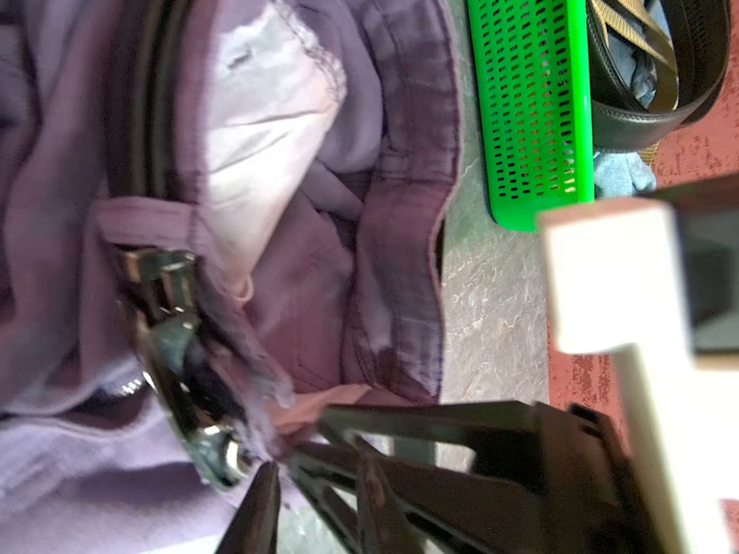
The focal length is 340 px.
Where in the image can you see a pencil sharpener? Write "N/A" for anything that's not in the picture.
N/A
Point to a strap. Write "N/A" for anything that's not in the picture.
<140, 113>
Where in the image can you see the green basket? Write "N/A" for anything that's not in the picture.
<531, 86>
